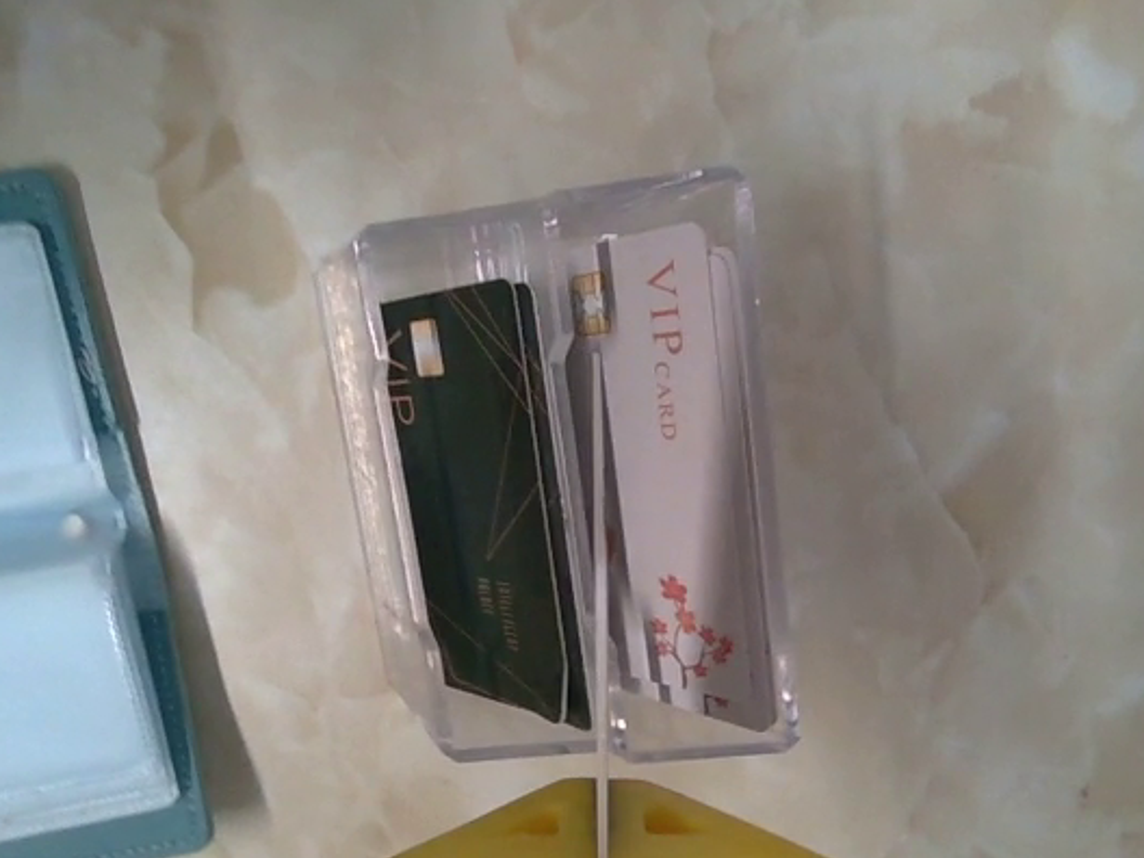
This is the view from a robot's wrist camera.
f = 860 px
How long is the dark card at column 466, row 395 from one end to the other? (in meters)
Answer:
around 0.084 m
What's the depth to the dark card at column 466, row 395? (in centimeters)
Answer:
It's about 16.5 cm away.
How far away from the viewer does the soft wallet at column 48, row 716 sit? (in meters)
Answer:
Somewhere near 0.189 m.
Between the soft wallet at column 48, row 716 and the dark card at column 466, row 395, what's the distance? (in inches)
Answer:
Somewhere around 4.8 in.
